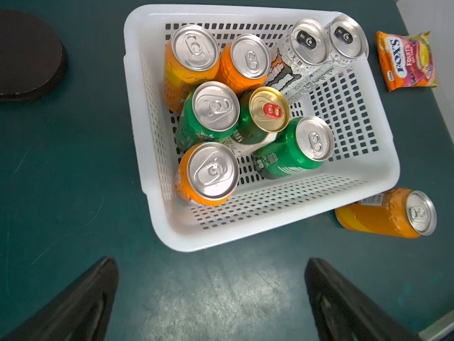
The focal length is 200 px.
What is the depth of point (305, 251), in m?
0.339
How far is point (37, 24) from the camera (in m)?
0.280
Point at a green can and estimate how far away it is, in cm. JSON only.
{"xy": [303, 145], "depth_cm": 23.6}
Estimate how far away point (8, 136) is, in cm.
26.0
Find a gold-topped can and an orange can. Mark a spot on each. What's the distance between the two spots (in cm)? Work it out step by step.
Gold-topped can: at (263, 114), depth ≈ 23.1 cm
Orange can: at (398, 212), depth ≈ 26.7 cm
Difference in the image plane ≈ 22.2 cm
Depth difference = 26.7 - 23.1 = 3.6 cm
Straight-line distance = sqrt(difference in the image plane^2 + depth difference^2) = sqrt(22.2^2 + 3.6^2) = 22.5 cm
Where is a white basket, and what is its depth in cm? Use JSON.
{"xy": [361, 171], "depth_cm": 31.2}
